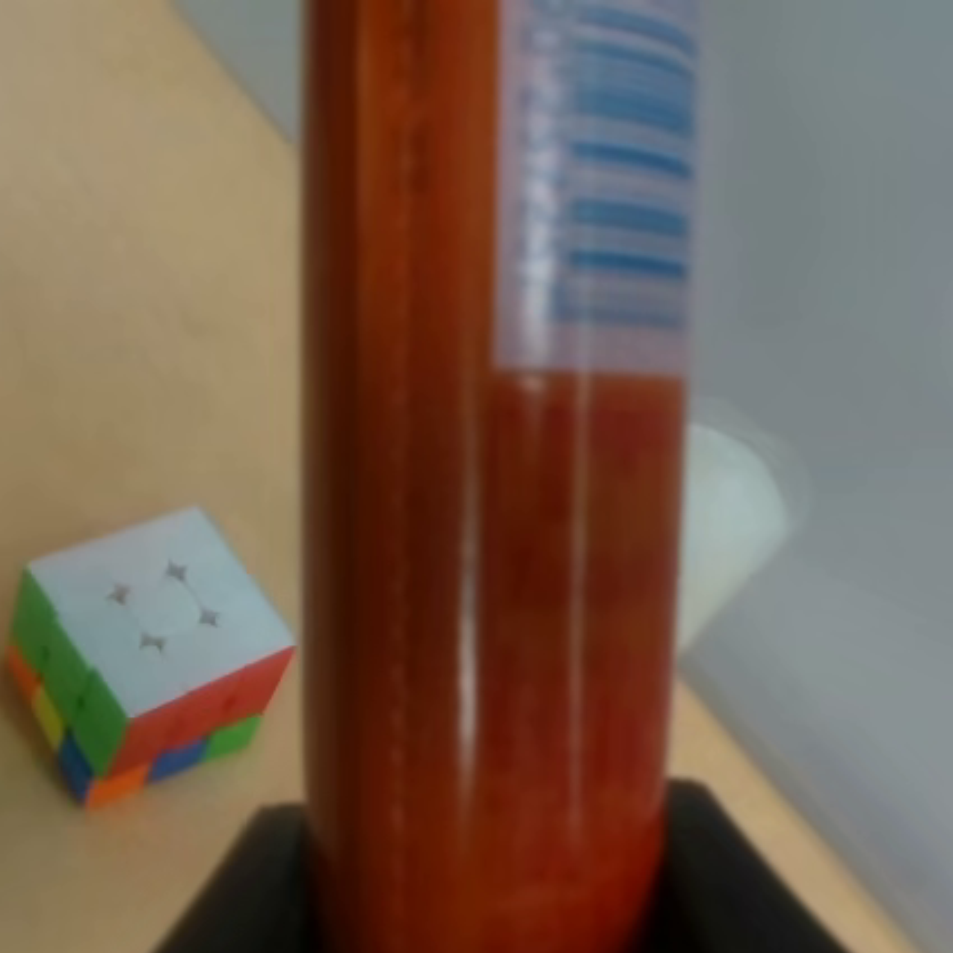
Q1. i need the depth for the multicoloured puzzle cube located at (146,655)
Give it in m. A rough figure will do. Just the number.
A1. 0.38

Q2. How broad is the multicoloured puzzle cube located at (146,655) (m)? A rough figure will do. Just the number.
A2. 0.08

